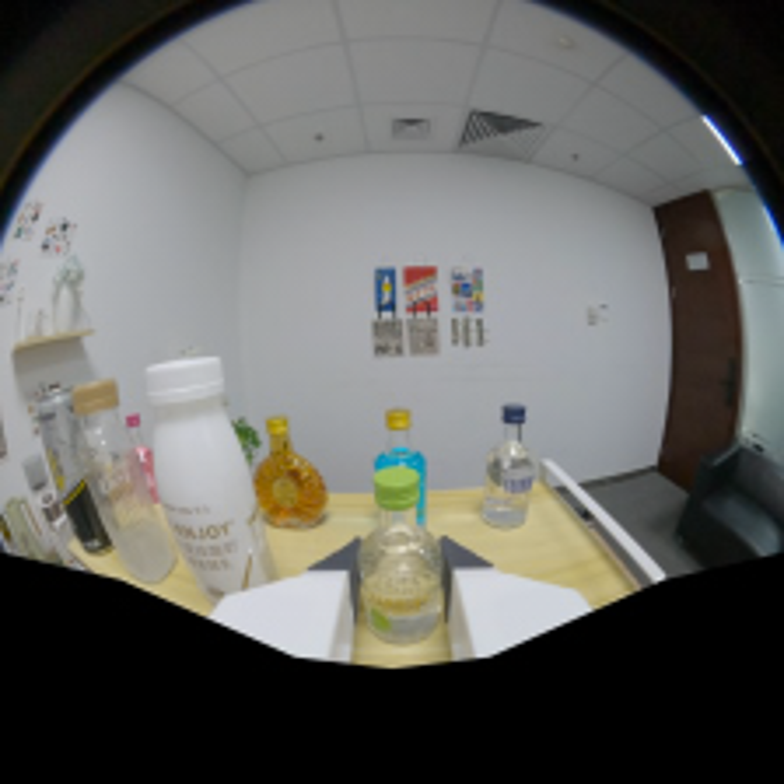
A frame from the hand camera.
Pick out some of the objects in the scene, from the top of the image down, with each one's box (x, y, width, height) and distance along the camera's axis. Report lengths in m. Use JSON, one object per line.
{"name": "colorful wall poster", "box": [402, 266, 36, 49], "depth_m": 1.809}
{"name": "colorful wall poster", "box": [452, 266, 31, 49], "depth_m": 1.805}
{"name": "colorful wall poster", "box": [374, 266, 22, 52], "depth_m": 1.809}
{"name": "colorful wall poster", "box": [371, 318, 31, 39], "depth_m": 1.867}
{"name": "white plastic bottle", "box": [147, 357, 126, 245], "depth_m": 0.108}
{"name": "clear bottle with blue cap", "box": [483, 402, 53, 126], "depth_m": 0.210}
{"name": "blue liquid bottle", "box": [374, 410, 53, 115], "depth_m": 0.214}
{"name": "green plant", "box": [231, 416, 31, 50], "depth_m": 1.331}
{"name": "clear bottle with tan cap", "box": [256, 416, 73, 112], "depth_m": 0.223}

